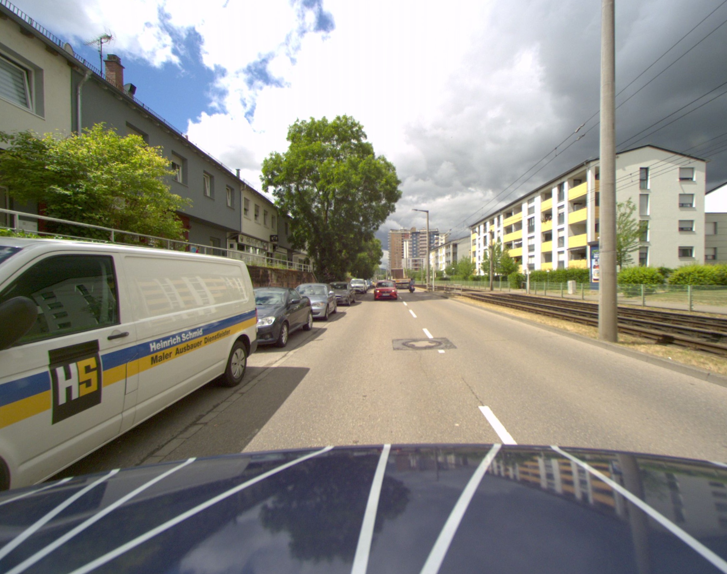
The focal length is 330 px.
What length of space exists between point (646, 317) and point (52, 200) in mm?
19143

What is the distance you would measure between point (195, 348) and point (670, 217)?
4394 cm

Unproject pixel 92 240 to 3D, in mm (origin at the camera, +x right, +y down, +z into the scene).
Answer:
(-5045, -869, 6500)

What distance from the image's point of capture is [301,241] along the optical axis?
1080 inches

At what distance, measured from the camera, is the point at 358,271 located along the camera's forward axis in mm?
59760

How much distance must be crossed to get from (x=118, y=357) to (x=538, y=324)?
11286 mm

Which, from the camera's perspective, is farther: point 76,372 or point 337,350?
point 337,350

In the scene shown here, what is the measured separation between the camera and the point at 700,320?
1176cm

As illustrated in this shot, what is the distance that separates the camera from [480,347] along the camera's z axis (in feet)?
25.1

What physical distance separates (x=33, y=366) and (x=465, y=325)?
34.9ft

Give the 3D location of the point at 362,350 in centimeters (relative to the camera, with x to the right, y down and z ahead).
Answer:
(0, 151, 783)

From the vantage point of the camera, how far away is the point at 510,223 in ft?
174

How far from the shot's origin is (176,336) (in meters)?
3.66

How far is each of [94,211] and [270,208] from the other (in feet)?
69.4

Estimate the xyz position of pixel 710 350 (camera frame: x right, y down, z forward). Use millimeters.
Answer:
(8391, 1525, 7250)

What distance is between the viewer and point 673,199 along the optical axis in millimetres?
31032

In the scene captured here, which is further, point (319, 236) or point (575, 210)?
point (575, 210)

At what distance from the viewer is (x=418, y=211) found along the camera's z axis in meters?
38.2

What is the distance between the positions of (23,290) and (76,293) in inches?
19.6

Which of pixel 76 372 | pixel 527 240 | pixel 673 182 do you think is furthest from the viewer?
pixel 527 240

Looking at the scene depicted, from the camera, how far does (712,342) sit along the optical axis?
7.68m

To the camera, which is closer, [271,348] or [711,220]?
[271,348]

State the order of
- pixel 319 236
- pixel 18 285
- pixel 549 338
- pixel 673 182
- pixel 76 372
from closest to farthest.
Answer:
1. pixel 18 285
2. pixel 76 372
3. pixel 549 338
4. pixel 319 236
5. pixel 673 182
